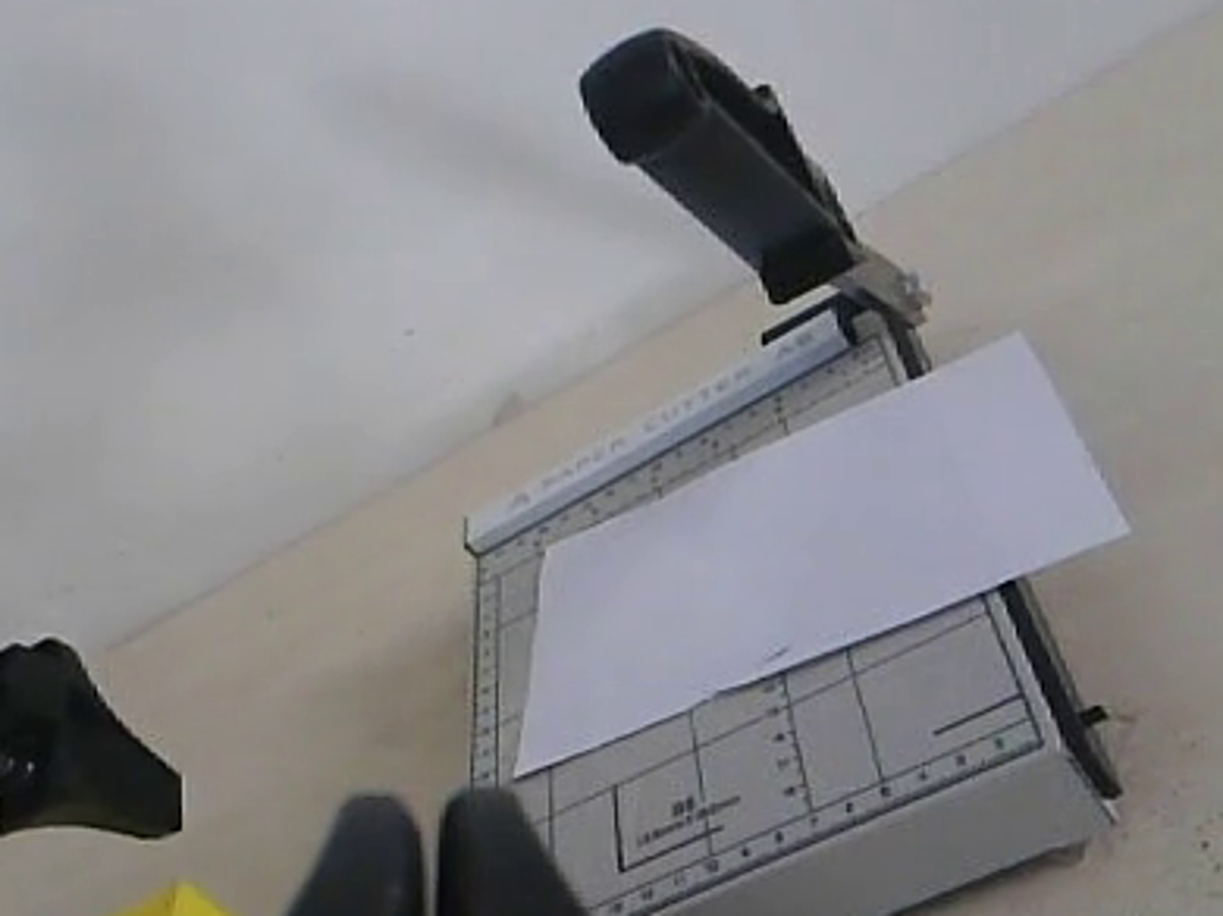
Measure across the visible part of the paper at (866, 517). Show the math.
Real size ≈ 18.6 cm
Edge pixels: (532, 656), (1077, 431)
Size in the image = √((1077 - 532)² + (656 - 431)²) = 590 px
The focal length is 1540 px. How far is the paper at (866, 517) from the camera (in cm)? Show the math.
Distance = focal length × real size / size in the image = 1540 × 18.6 / 590 = 48.5 cm
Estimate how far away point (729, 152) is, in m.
0.29
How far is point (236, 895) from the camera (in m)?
0.61
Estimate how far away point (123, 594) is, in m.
0.83
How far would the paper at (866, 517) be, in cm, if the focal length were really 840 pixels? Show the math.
Distance = focal length × real size / size in the image = 840 × 18.6 / 590 = 26.5 cm
